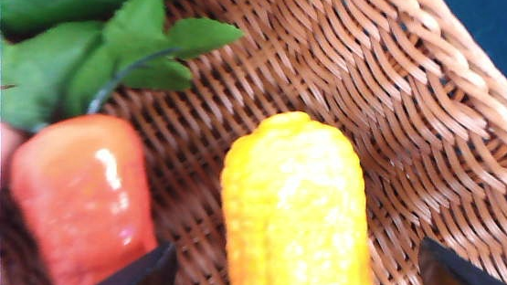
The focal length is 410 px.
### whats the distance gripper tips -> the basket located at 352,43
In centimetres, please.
Looks like 7.9 cm.

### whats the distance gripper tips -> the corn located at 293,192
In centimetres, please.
Looks like 1.8 cm.

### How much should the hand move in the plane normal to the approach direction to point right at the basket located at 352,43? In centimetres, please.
Shift 1.9 cm right and 5.4 cm up.

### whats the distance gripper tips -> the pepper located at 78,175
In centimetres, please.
Looks like 7.3 cm.

